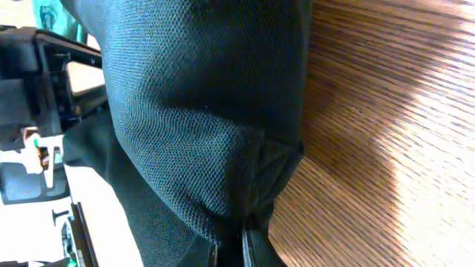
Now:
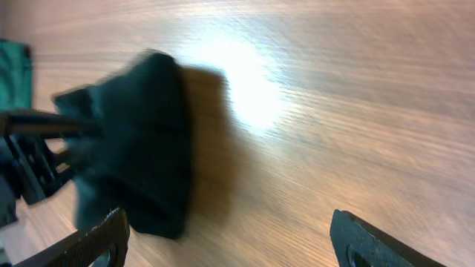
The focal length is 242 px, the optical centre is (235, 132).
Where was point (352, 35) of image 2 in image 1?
out of view
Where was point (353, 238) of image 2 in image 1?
on the gripper
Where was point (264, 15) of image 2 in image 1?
out of view
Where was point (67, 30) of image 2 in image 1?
out of view
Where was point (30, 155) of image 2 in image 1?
moved
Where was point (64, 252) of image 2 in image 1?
on the gripper
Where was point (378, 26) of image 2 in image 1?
out of view
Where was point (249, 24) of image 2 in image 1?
out of view
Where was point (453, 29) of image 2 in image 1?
out of view
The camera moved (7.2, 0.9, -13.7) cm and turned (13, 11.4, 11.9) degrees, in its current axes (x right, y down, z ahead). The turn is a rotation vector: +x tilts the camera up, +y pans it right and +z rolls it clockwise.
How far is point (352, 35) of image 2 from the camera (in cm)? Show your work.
Same point in image 1: out of view, so can't triangulate
Depth: about 16.3 cm
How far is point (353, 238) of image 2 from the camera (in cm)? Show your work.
Same point in image 1: it moves with the camera, so can't triangulate
Depth: about 7.9 cm
